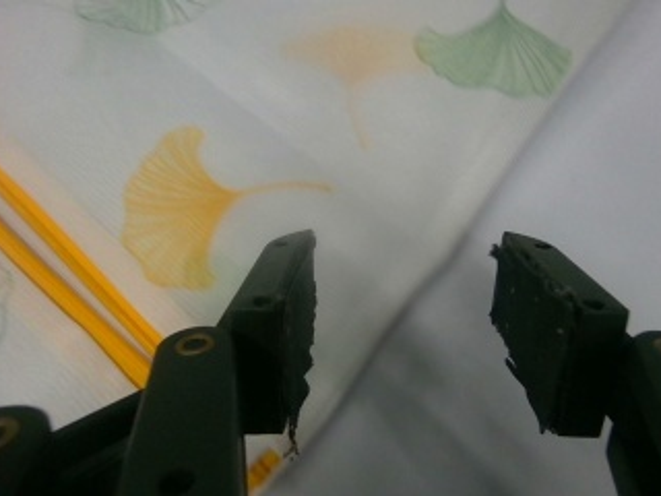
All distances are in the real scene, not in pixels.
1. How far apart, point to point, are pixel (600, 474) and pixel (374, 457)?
6.0 cm.
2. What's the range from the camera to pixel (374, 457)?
12.0 cm.
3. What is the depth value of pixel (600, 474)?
11.4 cm.
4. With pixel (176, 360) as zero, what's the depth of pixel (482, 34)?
10.1 cm.
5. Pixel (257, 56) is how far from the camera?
16.7 cm.
